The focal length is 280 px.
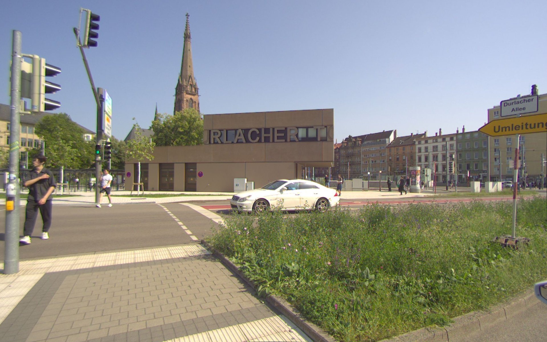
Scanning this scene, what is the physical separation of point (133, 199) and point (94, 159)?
117 inches

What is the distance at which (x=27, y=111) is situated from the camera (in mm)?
4266

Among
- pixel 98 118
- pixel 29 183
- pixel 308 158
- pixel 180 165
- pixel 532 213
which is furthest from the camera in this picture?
pixel 180 165

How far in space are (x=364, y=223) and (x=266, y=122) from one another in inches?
866

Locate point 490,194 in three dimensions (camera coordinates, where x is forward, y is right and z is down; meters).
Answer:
(25.41, 19.43, 1.86)

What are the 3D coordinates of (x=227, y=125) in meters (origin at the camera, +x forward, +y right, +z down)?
(27.71, -4.75, -4.52)

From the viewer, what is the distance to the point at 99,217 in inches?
356

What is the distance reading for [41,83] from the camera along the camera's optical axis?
166 inches

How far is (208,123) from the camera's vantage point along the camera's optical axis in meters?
28.2

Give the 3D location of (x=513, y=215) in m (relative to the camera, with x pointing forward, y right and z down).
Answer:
(9.01, 7.64, 1.29)

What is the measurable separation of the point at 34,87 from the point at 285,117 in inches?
907

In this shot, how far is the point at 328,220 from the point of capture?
20.3 ft

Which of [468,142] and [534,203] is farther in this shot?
[534,203]

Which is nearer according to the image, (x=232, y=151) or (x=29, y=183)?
(x=29, y=183)

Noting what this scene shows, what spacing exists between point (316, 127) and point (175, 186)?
15.3 m

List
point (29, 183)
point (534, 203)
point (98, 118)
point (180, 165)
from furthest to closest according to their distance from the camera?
point (180, 165)
point (98, 118)
point (534, 203)
point (29, 183)

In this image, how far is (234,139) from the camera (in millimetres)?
27536

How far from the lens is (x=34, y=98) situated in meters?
4.27

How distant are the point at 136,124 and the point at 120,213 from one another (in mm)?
13415

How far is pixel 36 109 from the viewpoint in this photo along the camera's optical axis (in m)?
4.27

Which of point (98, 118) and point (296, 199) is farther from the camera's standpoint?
point (98, 118)

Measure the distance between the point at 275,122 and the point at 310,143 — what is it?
3913 mm

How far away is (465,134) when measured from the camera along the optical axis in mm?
6012
